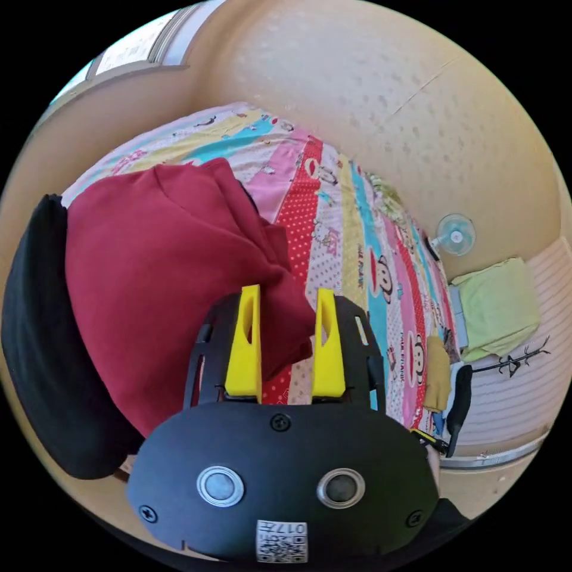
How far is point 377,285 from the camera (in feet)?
1.750

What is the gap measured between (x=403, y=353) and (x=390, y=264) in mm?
374

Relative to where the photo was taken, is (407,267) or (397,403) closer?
(397,403)

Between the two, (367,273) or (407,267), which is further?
(407,267)

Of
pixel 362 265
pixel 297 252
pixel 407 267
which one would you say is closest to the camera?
pixel 297 252

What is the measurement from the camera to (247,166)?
45.3cm

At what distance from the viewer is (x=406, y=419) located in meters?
0.395

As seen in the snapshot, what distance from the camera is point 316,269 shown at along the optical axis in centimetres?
40.8

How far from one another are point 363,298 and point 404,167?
4.240 feet

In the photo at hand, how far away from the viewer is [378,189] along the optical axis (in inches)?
37.28

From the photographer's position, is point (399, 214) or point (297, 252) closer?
point (297, 252)

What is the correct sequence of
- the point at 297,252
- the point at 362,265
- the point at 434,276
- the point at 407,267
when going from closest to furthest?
the point at 297,252 < the point at 362,265 < the point at 407,267 < the point at 434,276

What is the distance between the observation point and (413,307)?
627mm

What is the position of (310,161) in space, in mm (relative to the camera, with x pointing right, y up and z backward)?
(108, 640, -677)

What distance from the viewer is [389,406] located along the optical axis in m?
0.380

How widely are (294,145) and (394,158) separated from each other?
842 millimetres

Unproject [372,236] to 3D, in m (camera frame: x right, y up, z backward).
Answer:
(0.362, 0.235, -0.647)

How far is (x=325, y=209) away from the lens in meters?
0.533

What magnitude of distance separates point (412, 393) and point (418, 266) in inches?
29.56

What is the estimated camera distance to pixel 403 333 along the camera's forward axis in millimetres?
532

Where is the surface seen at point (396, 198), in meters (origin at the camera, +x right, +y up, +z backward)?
(0.782, 0.672, -0.957)

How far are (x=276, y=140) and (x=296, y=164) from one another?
21.6cm

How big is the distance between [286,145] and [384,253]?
701mm
